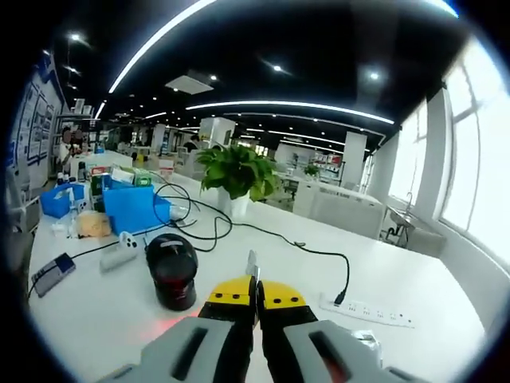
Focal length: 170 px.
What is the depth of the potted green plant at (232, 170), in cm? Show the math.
True size ≈ 27.6 cm
Opposite edges: (212, 148), (258, 198)
Apparent size = sqrt((258 - 212)^2 + (198 - 148)^2) = 68 px
Distance = focal length * true size / apparent size = 170 * 27.6 / 68 = 69.0 cm
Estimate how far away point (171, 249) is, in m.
0.22
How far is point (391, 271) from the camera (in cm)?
44.4
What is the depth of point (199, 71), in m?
2.69
